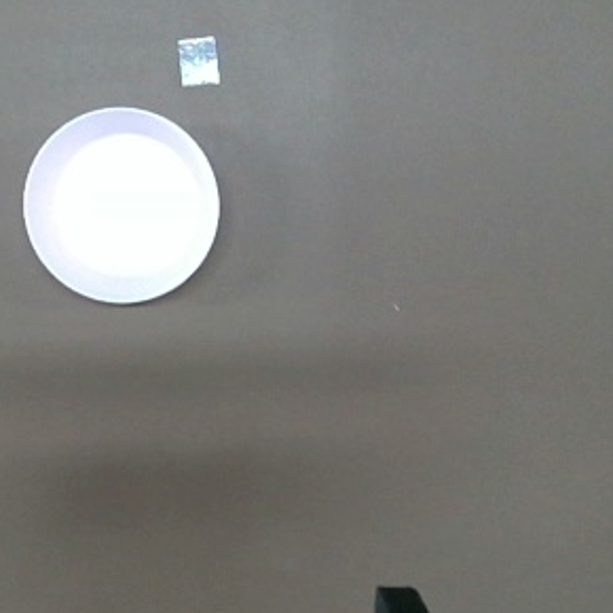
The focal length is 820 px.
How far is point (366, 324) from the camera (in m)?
0.553
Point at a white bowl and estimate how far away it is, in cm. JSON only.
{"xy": [123, 193], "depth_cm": 54.0}
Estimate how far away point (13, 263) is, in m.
0.547
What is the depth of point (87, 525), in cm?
57.0
